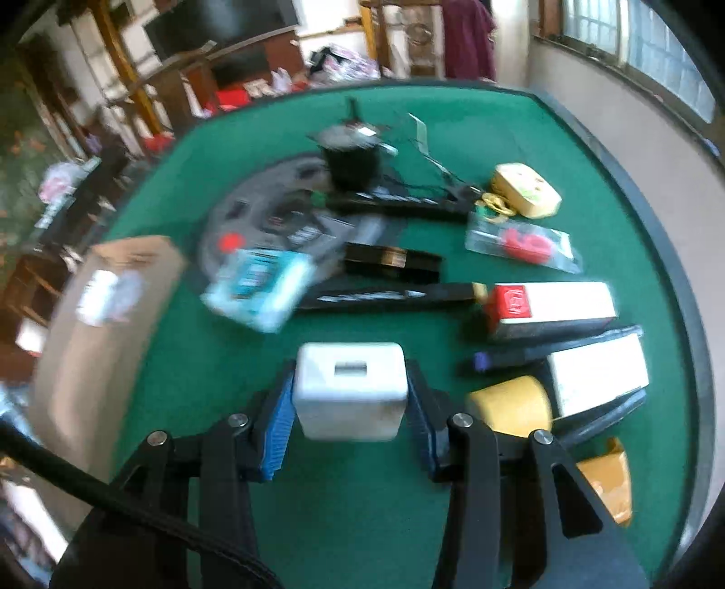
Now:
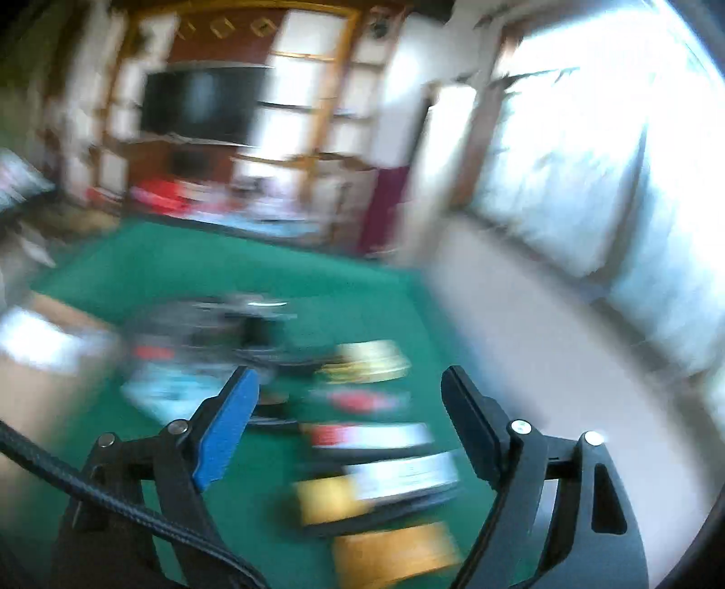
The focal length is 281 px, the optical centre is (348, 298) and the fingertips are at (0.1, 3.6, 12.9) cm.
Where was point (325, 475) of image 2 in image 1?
[503, 368]
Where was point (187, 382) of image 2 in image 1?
[283, 261]
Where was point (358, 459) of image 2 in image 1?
[540, 339]
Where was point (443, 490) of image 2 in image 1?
[634, 393]
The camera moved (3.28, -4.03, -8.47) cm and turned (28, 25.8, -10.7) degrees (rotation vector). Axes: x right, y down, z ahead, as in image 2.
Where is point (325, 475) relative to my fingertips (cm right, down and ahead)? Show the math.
Same point in image 1: (503, 368)
Lens distortion: too large to triangulate
Depth by eye ≈ 21.3 cm
Right of the camera ≈ -2.1 cm
Down from the camera ≈ 15.7 cm
From the fingertips = (right, down, depth) − fingertips = (-2.1, 15.7, 21.3) − (0.1, 3.6, 12.9) = (-2.2, 12.1, 8.4) cm
Is that point where the fingertips would close? no
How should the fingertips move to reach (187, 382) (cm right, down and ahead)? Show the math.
Same point in image 1: (283, 261)
Lens distortion: too large to triangulate
Depth by eye ≈ 23.9 cm
Right of the camera ≈ -16.2 cm
Down from the camera ≈ 8.4 cm
From the fingertips = (right, down, depth) − fingertips = (-16.2, 8.4, 23.9) − (0.1, 3.6, 12.9) = (-16.3, 4.8, 11.0) cm
Is that point where the fingertips would close? no
